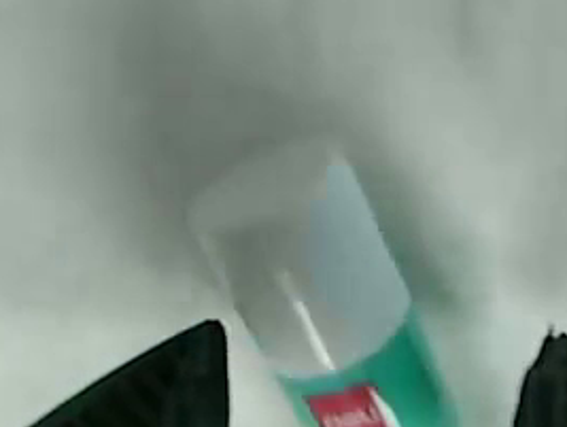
1. Does pixel (506,372) appear closer to the camera than pixel (368,92) in this picture? Yes or no?
No.
2. Does pixel (192,100) appear closer to the camera than pixel (502,330) in this picture? Yes or no?
Yes.
3. Quick one: depth of pixel (408,391)?
About 13.8 cm from the camera.
4. Estimate the camera's range to the glue stick seen at (353,411).
13.7 cm.
5. Quick one: depth of pixel (565,109)?
I'd estimate 13.5 cm.
